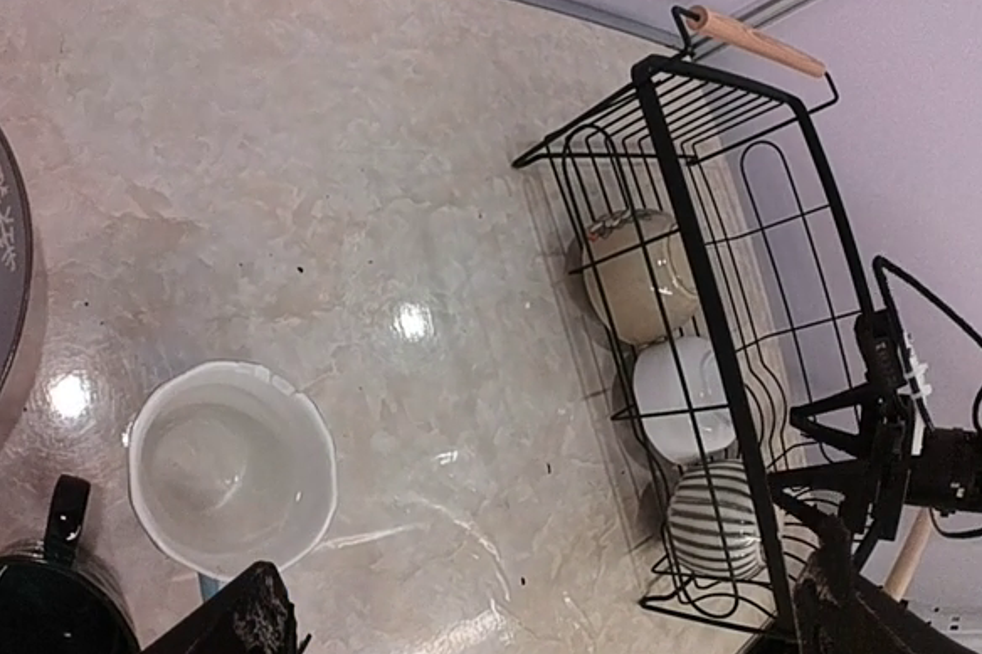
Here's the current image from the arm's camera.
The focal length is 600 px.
Q1. Hey, is the white bowl located at x=656, y=380 at most 50 cm away from the gripper's fingertips if you measure in a straight line?
A1. yes

Q2. Would the fingers be to the left of the beige bowl located at x=629, y=291 in this picture?
A2. yes

